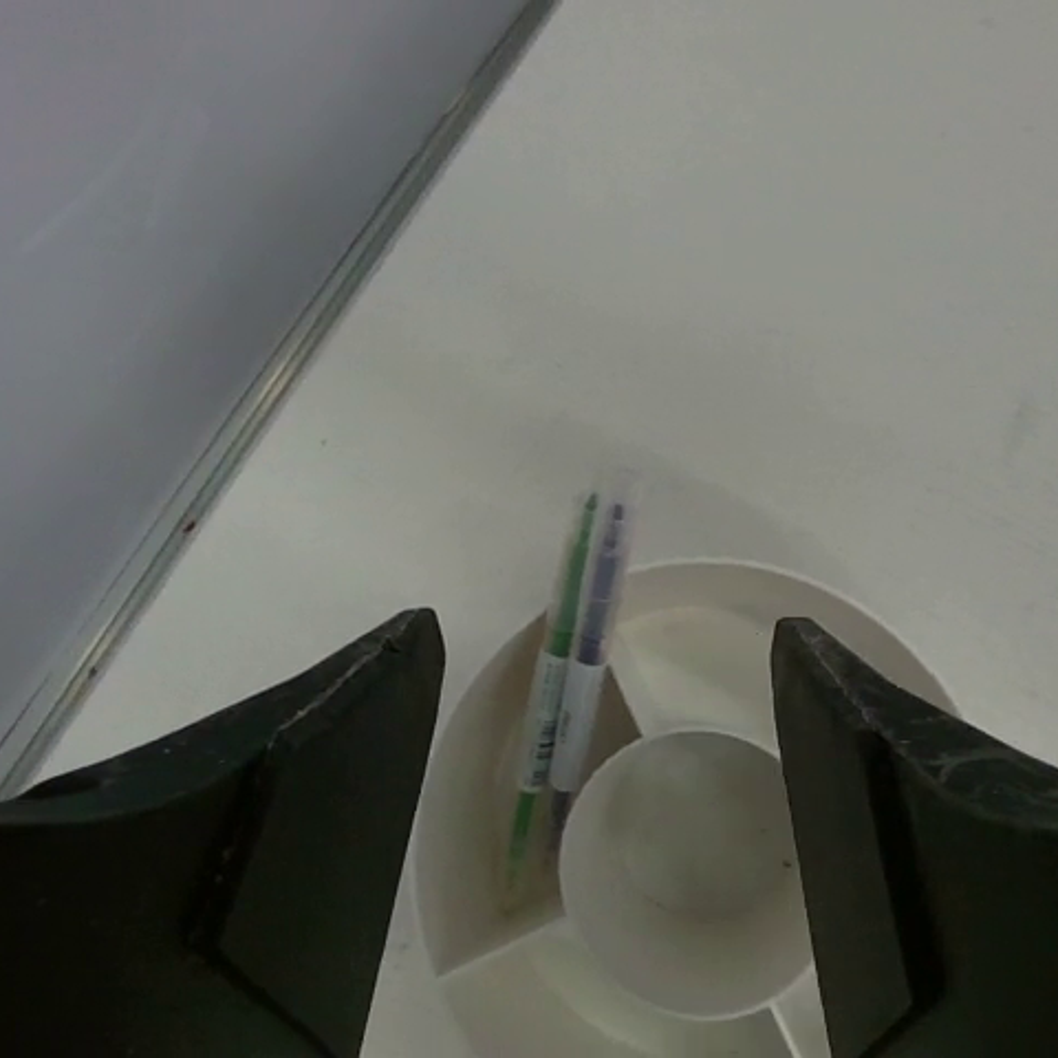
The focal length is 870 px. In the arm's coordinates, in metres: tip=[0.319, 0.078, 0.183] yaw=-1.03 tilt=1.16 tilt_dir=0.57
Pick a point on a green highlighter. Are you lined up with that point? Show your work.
Green highlighter: pixel (545, 699)
Going straight down, the gripper lands at: (653, 704)
Error right in the image ≈ -0.025 m
Error up in the image ≈ -0.004 m
Image right, in the arm's axes = (cos(yaw), sin(yaw)) = (cos(-1.03), sin(-1.03)) = (0.515, -0.857)
Image up, in the arm's axes = (-sin(yaw), cos(yaw)) = (0.857, 0.515)
Move = error right × image right + error up × image up = -0.025 × (0.515, -0.857) + (-0.004) × (0.857, 0.515) = (-0.016, 0.019) m
Goal = tip + move = (0.319, 0.078) + (-0.016, 0.019) = (0.303, 0.097) m
Length of the move = √((-0.016)² + 0.019²) = 0.025 m
Lined up (within 0.02 m)? 0.025 ≥ 0.02, so no
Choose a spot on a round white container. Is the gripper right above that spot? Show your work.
Round white container: pixel (673, 953)
Going straight down, the gripper lands at: (653, 704)
Error right in the image ≈ 0.009 m
Error up in the image ≈ -0.067 m
Image right, in the arm's axes = (cos(yaw), sin(yaw)) = (cos(-1.03), sin(-1.03)) = (0.515, -0.857)
Image up, in the arm's axes = (-sin(yaw), cos(yaw)) = (0.857, 0.515)
Move = error right × image right + error up × image up = 0.009 × (0.515, -0.857) + (-0.067) × (0.857, 0.515) = (-0.053, -0.042) m
Goal = tip + move = (0.319, 0.078) + (-0.053, -0.042) = (0.266, 0.036) m
Length of the move = √((-0.053)² + (-0.042)²) = 0.068 m
Lined up (within 0.02 m)? 0.068 ≥ 0.02, so no
